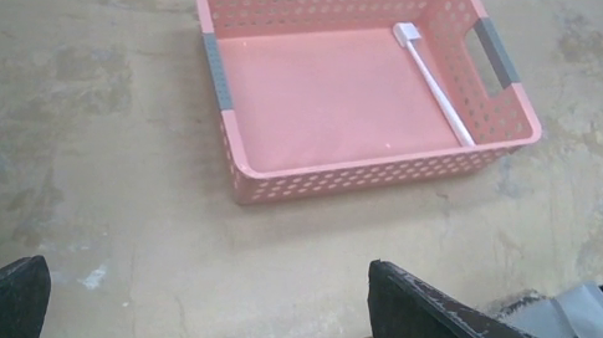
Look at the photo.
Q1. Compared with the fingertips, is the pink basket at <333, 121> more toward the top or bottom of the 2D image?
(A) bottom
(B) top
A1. B

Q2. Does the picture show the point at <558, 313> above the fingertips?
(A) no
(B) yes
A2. A

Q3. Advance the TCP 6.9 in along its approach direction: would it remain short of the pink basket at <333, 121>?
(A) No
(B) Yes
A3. B

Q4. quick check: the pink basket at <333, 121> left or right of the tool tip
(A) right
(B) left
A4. A

